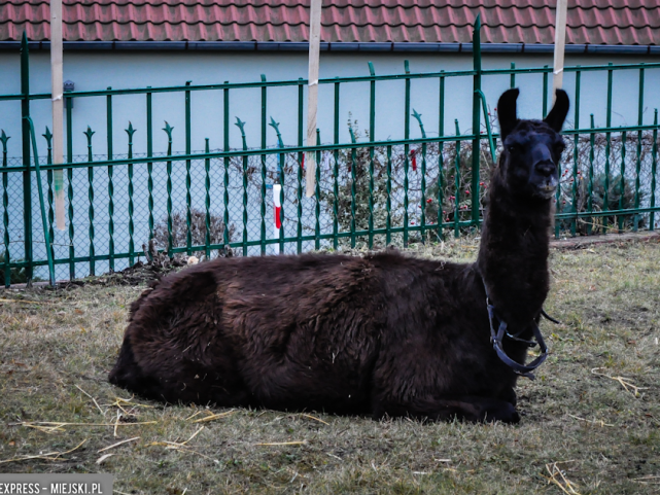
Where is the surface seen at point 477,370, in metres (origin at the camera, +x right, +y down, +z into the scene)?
(0.83, 0.70, 4.95)

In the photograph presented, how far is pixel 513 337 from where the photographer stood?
491cm

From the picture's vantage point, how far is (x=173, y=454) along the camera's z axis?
4316 mm

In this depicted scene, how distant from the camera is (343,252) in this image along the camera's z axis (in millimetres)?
9117

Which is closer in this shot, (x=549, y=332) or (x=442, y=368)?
(x=442, y=368)

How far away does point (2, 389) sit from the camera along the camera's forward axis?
5257 millimetres

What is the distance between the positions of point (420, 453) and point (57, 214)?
5.34 meters

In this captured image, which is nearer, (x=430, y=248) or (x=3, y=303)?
(x=3, y=303)

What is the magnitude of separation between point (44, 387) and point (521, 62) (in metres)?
11.3

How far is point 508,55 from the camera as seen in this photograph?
14712 mm

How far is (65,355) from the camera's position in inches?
241

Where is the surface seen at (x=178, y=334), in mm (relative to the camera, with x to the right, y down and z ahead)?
(-923, 534, 5417)

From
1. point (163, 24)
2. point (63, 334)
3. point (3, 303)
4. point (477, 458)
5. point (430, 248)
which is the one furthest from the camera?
point (163, 24)

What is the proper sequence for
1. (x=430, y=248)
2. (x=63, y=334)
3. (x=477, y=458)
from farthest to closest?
(x=430, y=248) > (x=63, y=334) > (x=477, y=458)

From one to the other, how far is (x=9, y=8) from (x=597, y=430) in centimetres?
1156

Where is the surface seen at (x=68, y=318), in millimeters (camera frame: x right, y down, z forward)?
(-2099, 571, 7159)

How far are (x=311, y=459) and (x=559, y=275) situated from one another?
15.2ft

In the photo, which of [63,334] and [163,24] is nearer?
[63,334]

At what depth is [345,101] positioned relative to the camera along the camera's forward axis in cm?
1416

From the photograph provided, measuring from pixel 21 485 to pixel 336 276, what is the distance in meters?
2.25

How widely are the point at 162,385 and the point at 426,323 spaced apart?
1643 mm

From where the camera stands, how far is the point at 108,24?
13541mm

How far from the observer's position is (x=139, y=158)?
28.3 feet
